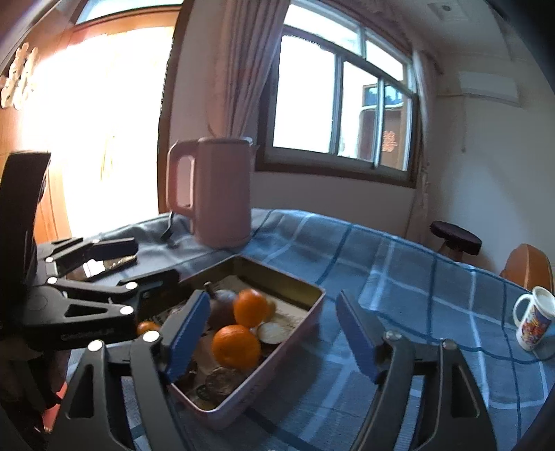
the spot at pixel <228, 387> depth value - 0.142 m
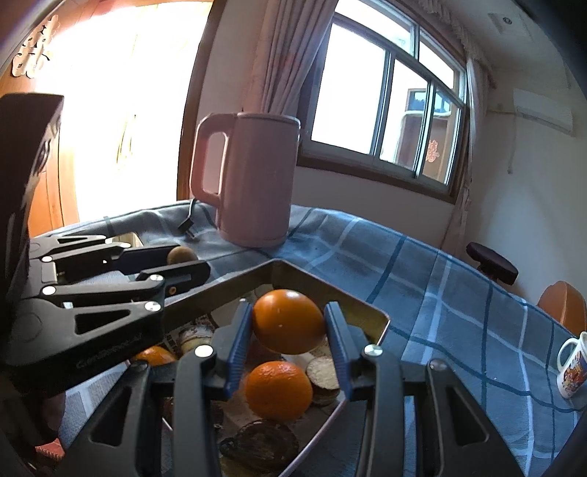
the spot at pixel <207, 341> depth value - 0.154 m
